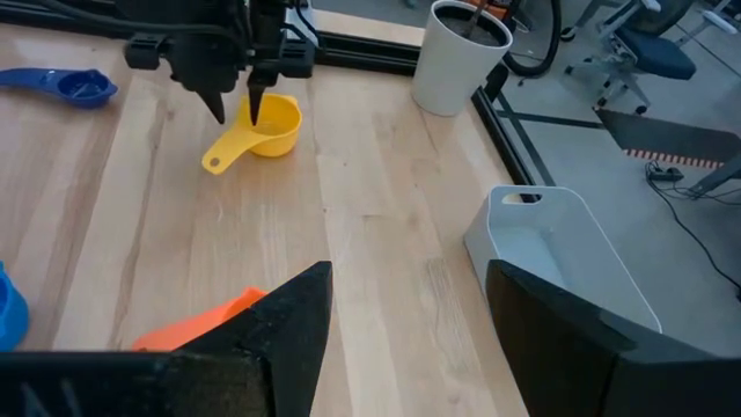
As seen in the picture, which way should the gripper move horizontally to make room between itself and the yellow cup seen at (269, 138)?
1: left
2: right

2

Is the yellow cup seen at (269, 138) to the right of the bright blue cup seen at (14, 307) or to the left of it, in the image?
1: left
2: right

2

In this photo, would you say the yellow cup seen at (269, 138) is down or up from the bright blue cup seen at (14, 307)?
1: up
2: down

1

To reach where the yellow cup seen at (269, 138) sits, must the bright blue cup seen at (14, 307) move closer to the camera or farther from the camera?
1: closer
2: farther

2

